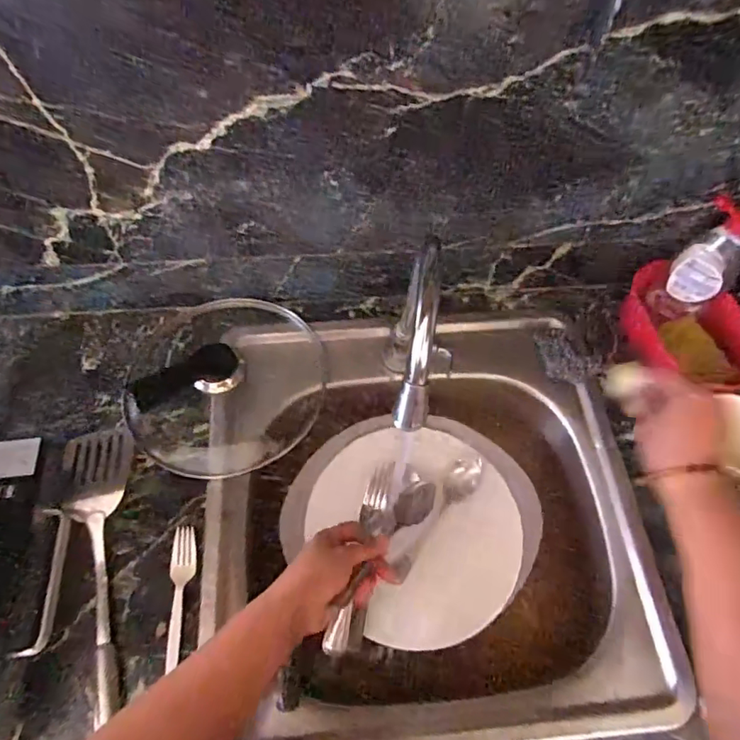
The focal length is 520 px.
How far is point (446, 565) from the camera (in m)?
0.597
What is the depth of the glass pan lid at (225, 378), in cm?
64.0
